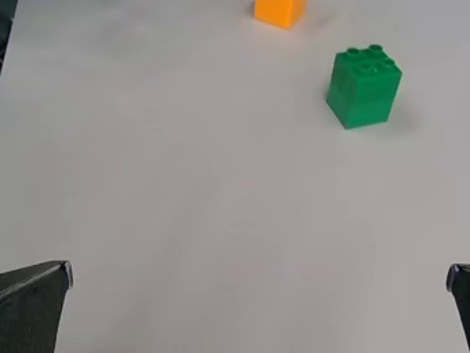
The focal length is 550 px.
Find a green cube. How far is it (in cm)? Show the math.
Pixel: (364, 83)
Opposite edges: (354, 128), (373, 44)
Apparent span = √((373 - 354)² + (128 - 44)²) = 86 px
Physical span ≈ 5.1 cm
Distance from the camera = focal length · physical span / apparent span = 550 · 5.1 / 86 = 32.6 cm
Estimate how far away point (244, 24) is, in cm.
41.4
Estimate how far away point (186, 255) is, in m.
0.278
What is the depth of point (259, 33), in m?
0.406
